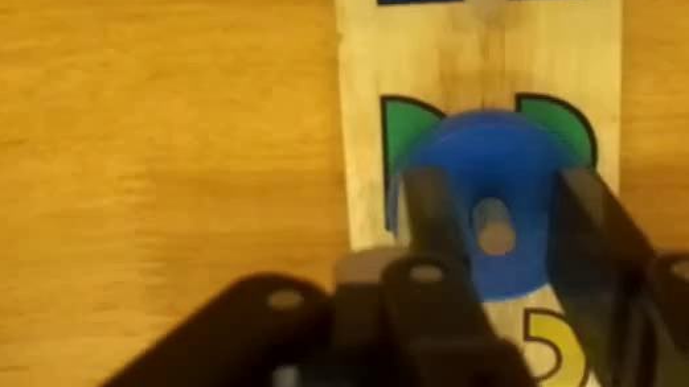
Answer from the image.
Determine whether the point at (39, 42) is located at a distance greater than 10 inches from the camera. no
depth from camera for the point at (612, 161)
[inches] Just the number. 8
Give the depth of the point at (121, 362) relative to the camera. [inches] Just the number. 9
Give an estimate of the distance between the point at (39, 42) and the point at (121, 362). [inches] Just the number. 3
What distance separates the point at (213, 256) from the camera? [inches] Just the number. 8
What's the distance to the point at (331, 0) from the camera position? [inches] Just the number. 7
